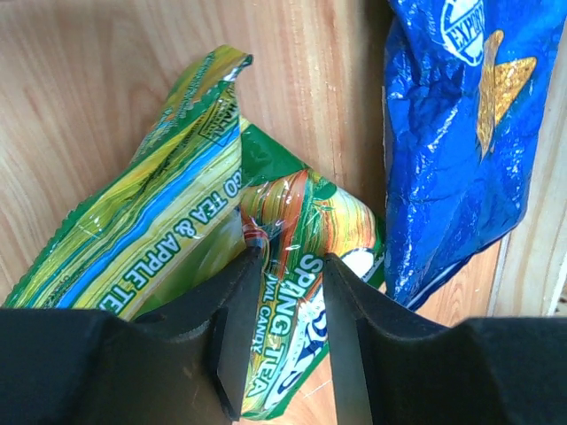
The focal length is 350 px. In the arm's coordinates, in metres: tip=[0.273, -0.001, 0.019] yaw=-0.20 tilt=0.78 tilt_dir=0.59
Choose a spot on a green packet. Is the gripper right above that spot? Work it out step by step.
Green packet: at (298, 216)
Where the gripper would land: (287, 258)
Gap right in the picture ≈ 0.000 m
Gap up in the picture ≈ 0.020 m
Picture right, in the arm's axes = (cos(yaw), sin(yaw)) = (cos(-0.20), sin(-0.20)) = (0.980, -0.199)
Picture up, in the arm's axes = (-sin(yaw), cos(yaw)) = (0.199, 0.980)
Move = gap right × picture right + gap up × picture up = 0.000 × (0.980, -0.199) + 0.020 × (0.199, 0.980) = (0.004, 0.020) m
New position = tip + move = (0.273, -0.001) + (0.004, 0.020) = (0.277, 0.019) m
Length of the move = √(0.004² + 0.020²) = 0.02040 m
Lined up (within 0.02 m)? 0.02040 ≥ 0.02, so no
